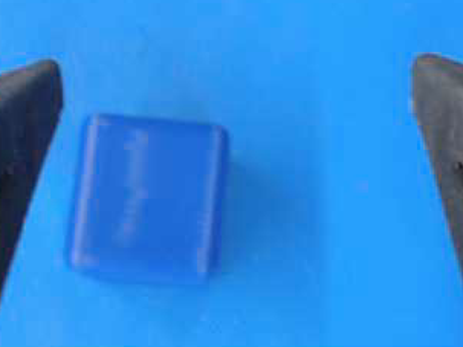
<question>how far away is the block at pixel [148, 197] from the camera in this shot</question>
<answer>I'd estimate 25.8 cm.</answer>
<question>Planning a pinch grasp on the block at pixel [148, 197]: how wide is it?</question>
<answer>Around 3.9 cm across.</answer>
